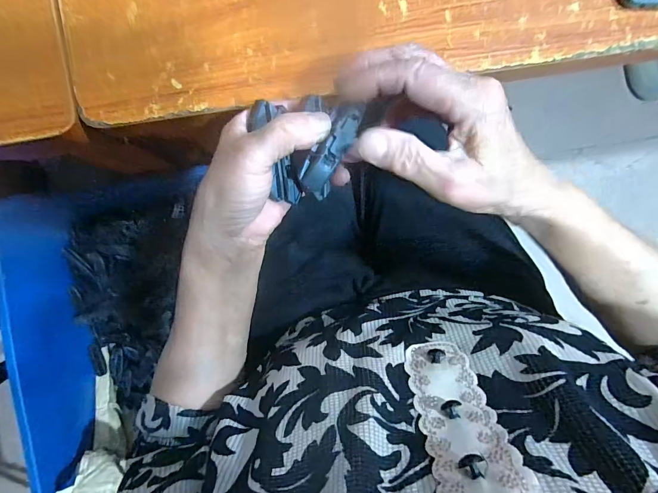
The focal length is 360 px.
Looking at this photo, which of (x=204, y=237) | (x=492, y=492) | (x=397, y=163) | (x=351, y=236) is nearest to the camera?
(x=492, y=492)

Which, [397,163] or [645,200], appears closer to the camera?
[397,163]

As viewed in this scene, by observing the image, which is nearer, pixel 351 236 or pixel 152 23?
pixel 152 23

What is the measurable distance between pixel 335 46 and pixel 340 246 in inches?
7.80

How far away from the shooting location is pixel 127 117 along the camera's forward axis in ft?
0.964

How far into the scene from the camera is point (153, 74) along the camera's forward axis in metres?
0.294

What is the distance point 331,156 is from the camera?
0.233 m

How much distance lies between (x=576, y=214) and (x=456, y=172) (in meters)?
0.102

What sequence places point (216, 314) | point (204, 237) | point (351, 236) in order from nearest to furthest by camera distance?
1. point (204, 237)
2. point (216, 314)
3. point (351, 236)

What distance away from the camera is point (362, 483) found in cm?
16.4

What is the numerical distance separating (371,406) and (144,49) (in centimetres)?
32.2

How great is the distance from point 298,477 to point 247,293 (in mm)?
147

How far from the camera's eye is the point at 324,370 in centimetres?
23.5

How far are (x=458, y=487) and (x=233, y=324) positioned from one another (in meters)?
0.198

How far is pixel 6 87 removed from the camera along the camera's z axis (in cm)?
29.6

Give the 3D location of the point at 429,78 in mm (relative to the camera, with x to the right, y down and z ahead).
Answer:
(56, -94, 200)

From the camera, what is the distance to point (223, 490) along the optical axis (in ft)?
0.628

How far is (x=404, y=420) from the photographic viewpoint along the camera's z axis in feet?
0.651

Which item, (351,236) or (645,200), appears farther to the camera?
(645,200)

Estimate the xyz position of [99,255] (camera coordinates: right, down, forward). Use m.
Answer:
(-0.464, 0.019, 0.723)

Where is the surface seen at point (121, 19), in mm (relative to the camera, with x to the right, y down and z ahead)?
(-172, -189, 296)

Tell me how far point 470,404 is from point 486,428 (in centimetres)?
1.7

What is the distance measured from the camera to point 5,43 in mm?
296
